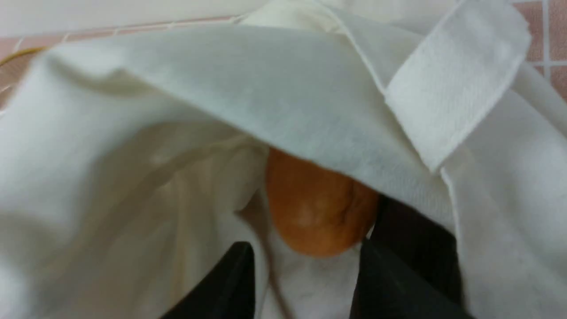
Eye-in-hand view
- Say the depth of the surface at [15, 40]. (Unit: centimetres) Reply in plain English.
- From where the picture was taken, the surface at [15, 40] is about 33.4 centimetres away.
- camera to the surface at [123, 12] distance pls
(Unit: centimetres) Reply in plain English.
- The depth of the surface at [123, 12] is 30.8 centimetres.
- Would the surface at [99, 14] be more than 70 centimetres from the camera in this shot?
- No.
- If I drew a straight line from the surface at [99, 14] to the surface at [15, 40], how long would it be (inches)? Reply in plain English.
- The distance of the surface at [99, 14] from the surface at [15, 40] is about 3.3 inches.
